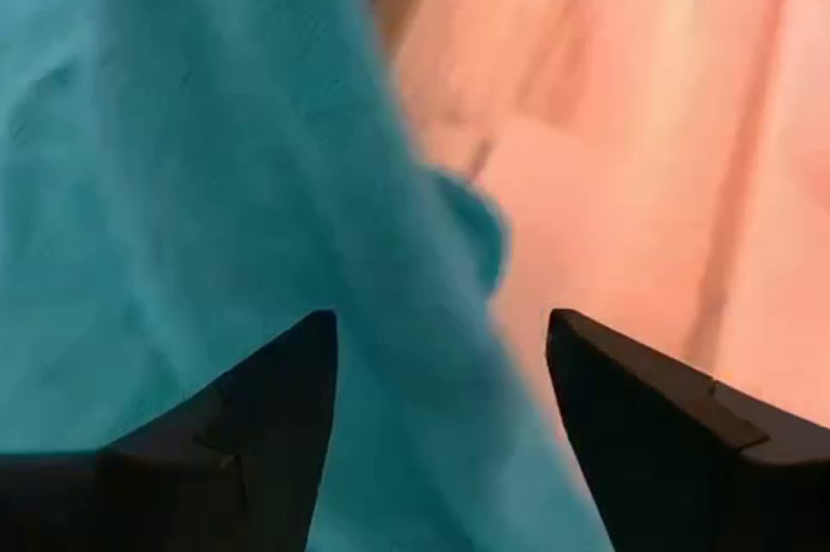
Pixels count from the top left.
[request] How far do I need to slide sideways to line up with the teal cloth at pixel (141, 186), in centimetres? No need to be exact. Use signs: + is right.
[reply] -9
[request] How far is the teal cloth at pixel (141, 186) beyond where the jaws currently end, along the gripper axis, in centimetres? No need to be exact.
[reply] 7
